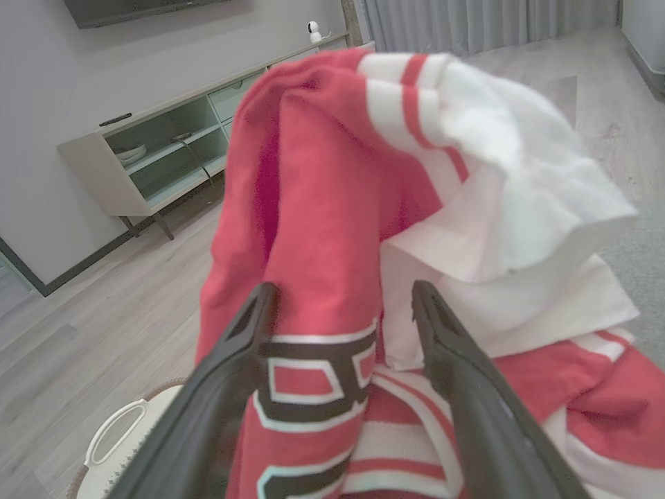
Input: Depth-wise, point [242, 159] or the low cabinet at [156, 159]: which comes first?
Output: point [242, 159]
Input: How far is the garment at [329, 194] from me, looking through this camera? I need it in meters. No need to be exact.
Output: 0.1
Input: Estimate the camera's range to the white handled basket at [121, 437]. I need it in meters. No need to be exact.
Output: 0.5
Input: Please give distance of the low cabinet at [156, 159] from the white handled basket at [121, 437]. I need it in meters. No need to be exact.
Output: 1.2
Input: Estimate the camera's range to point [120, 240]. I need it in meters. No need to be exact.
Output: 1.7
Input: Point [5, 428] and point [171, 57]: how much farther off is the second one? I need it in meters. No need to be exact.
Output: 1.0
